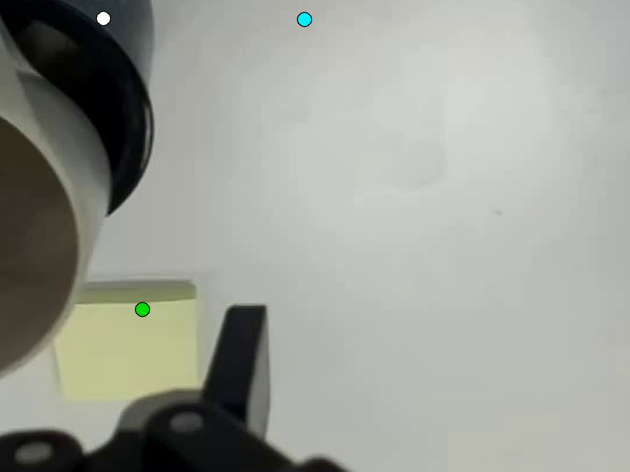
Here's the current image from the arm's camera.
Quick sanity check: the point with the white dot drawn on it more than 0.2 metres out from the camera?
Yes.
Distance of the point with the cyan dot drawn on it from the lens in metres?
Its depth is about 0.384 metres.
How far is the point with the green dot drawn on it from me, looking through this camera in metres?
The camera is 0.467 metres from the point with the green dot drawn on it.
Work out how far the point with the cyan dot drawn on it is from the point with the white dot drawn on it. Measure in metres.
My estimate is 0.117 metres.
